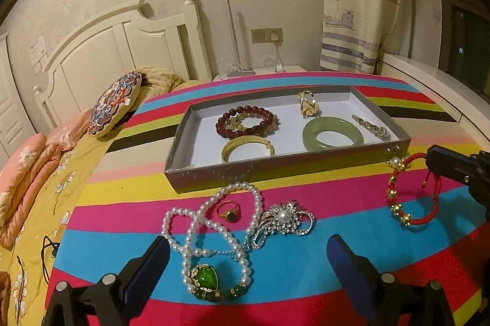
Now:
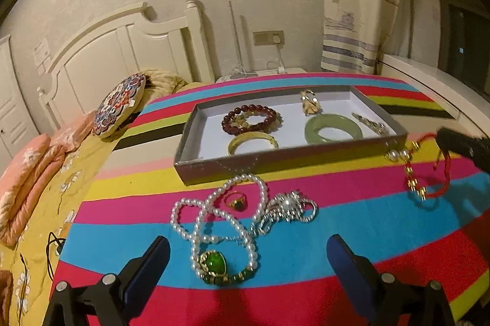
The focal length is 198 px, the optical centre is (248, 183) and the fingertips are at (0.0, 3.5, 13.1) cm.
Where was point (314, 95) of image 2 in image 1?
[312, 96]
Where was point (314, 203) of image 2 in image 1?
[311, 215]
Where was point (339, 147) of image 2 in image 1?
[339, 153]
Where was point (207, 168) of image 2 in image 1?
[200, 176]
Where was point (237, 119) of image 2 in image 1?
[232, 121]
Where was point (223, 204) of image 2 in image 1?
[215, 214]
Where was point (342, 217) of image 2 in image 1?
[341, 230]
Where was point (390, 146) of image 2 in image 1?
[392, 153]
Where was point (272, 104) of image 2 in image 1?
[268, 105]
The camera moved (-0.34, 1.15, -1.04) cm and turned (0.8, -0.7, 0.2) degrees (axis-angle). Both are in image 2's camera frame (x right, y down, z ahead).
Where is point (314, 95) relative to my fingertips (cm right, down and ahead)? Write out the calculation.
In image 1: (312, 96)
Lens distortion: too large to triangulate
Estimated depth ≈ 28.5 cm
Right of the camera ≈ 10.6 cm
Down from the camera ≈ -14.3 cm
Offset = (right, down, depth) - fingertips = (10.6, -14.3, 28.5) - (0.0, 3.5, 13.1) = (10.6, -17.8, 15.4) cm
Between the fingers? no
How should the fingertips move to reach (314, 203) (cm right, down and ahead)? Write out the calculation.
In image 1: (311, 215)
Lens distortion: small
Without the rotation = (311, 215) rotated by (-0.8, 0.7, -0.2) degrees = (314, 218)
Shift in y = 218 - 203 = 15 px
Pixels from centre = 218 - 183 = 35 px
Depth = (focal length · move down - pixels from centre · move ahead) / shift = (198 · 1.15 - 35 · (-1.04)) / 15 = (227.7 - (-36.4)) / 15 = 264.1 / 15 = 17.6 cm
Right of the camera ≈ 6.1 cm
Down from the camera ≈ 1.8 cm
Offset = (right, down, depth) - fingertips = (6.1, 1.8, 17.6) - (0.0, 3.5, 13.1) = (6.1, -1.7, 4.5) cm
Between the fingers? no
